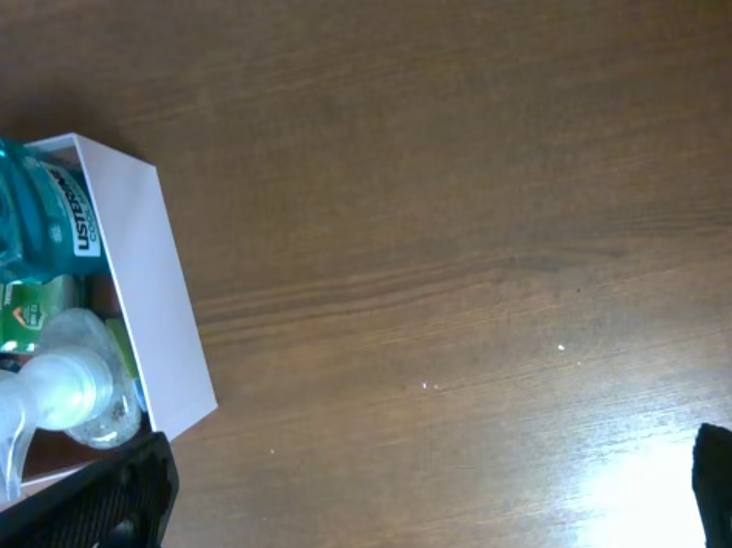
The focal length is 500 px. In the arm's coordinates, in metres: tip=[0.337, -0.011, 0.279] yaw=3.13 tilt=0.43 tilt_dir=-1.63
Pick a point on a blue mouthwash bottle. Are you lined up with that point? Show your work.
Blue mouthwash bottle: at (8, 198)
Where the gripper would land: (408, 324)
Gap right in the image ≈ -0.198 m
Gap up in the image ≈ 0.074 m
Image right, in the arm's axes = (cos(yaw), sin(yaw)) = (cos(3.13), sin(3.13)) = (-1.000, 0.012)
Image up, in the arm's axes = (-sin(yaw), cos(yaw)) = (-0.012, -1.000)
Move = gap right × image right + gap up × image up = -0.198 × (-1.000, 0.012) + 0.074 × (-0.012, -1.000) = (0.197, -0.076) m
Goal = tip + move = (0.337, -0.011) + (0.197, -0.076) = (0.534, -0.087) m
Length of the move = √(0.197² + (-0.076)²) = 0.211 m
Lined up (within 0.02 m)? 0.211 ≥ 0.02, so no
